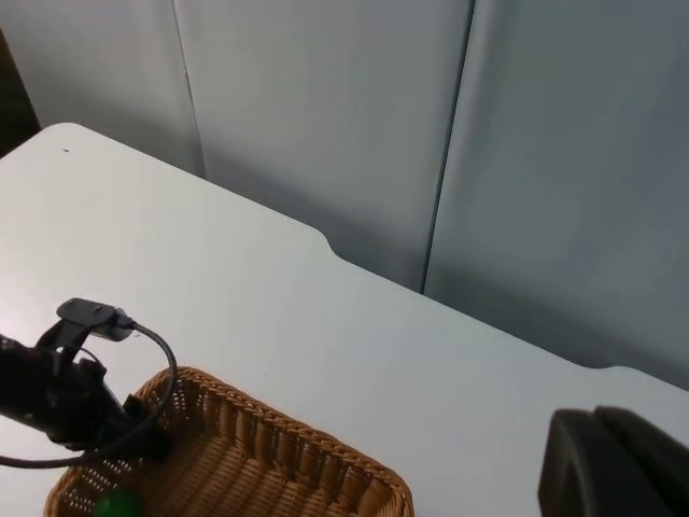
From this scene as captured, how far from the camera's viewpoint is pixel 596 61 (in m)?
0.589

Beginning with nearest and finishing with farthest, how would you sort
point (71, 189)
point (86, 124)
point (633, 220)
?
point (633, 220) → point (71, 189) → point (86, 124)

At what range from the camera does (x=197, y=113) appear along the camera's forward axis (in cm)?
97.2

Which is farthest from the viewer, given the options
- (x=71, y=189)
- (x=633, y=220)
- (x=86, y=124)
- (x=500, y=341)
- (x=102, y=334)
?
(x=86, y=124)

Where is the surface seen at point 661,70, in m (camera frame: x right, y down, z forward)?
(0.271, -0.176, 0.564)

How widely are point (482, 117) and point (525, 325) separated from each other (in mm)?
313

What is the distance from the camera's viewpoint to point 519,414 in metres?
0.736

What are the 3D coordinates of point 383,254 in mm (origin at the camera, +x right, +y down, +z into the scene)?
(59, -33, 949)

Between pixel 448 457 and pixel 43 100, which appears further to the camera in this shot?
pixel 43 100

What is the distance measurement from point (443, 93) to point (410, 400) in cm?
33.9

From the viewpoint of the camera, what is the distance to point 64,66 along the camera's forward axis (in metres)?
1.086

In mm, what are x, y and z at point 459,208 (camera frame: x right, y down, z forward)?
(141, -84, 801)

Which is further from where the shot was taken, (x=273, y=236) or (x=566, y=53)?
(x=273, y=236)

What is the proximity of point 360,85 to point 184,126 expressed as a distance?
0.364 m

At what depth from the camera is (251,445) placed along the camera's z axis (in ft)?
2.221

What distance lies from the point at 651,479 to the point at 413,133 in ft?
2.288

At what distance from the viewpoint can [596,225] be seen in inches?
27.96

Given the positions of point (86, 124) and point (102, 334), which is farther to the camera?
point (86, 124)

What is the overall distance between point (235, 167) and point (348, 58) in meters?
0.326

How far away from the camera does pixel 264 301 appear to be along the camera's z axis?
0.828 m

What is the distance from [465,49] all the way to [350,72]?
0.500 ft

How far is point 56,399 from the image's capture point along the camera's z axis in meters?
0.526

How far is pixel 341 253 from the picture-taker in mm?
1009
